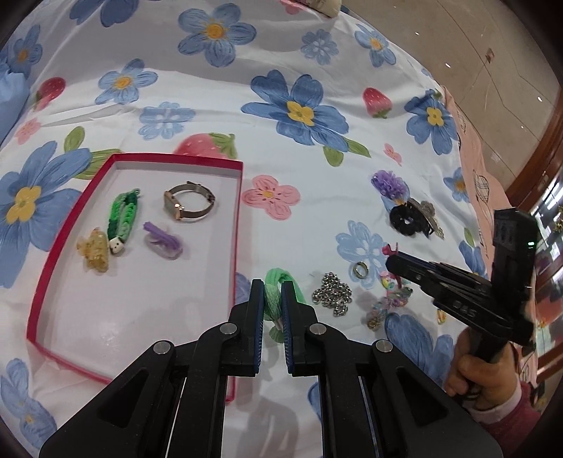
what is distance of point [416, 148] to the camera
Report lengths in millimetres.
555 millimetres
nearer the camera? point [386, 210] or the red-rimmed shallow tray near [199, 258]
the red-rimmed shallow tray near [199, 258]
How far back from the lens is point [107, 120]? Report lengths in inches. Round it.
11 inches
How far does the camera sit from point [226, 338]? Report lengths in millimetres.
73 millimetres
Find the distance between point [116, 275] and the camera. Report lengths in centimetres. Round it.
18 centimetres
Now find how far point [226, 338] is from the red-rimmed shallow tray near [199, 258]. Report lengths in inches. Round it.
6 inches
